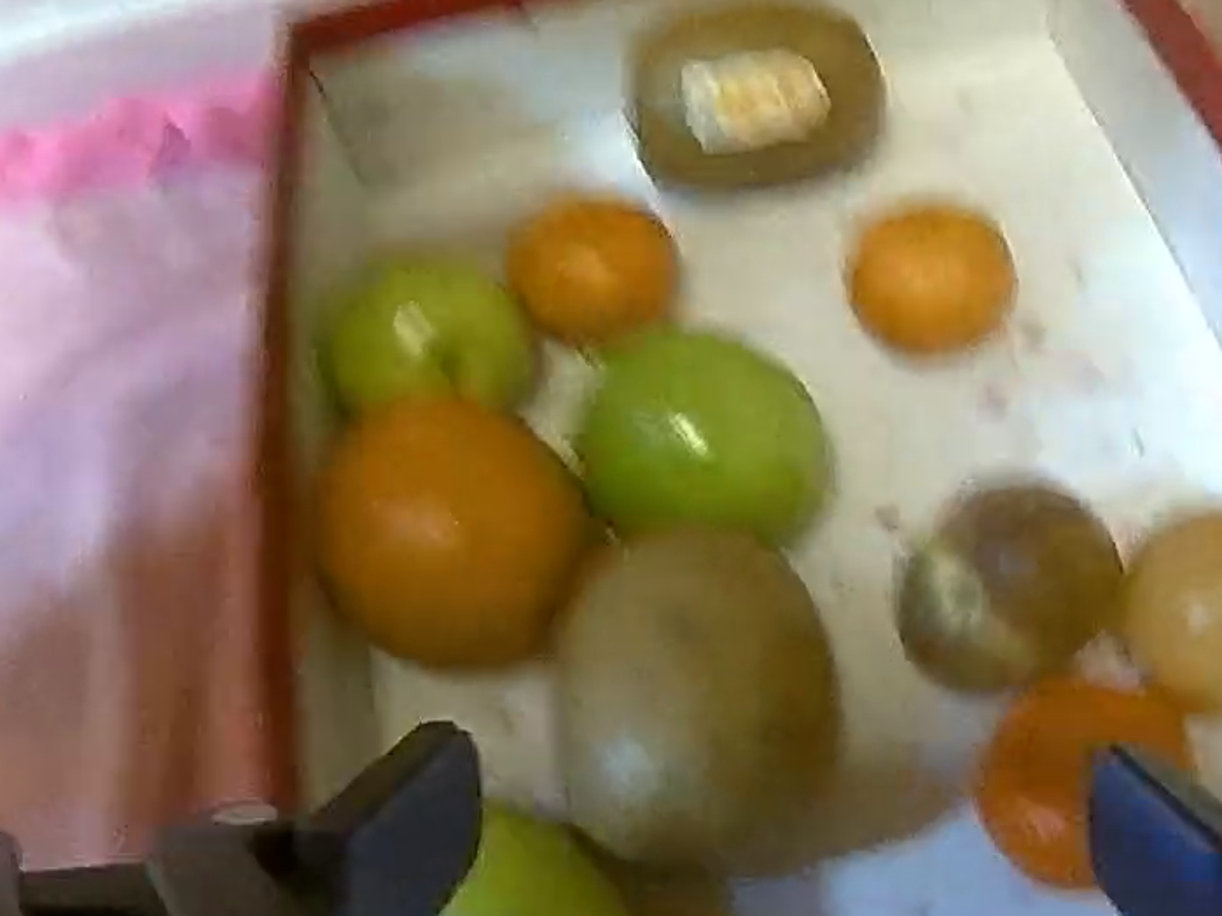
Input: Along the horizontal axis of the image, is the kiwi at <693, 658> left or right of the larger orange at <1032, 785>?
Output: left
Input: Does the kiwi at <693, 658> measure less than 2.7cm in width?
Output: no
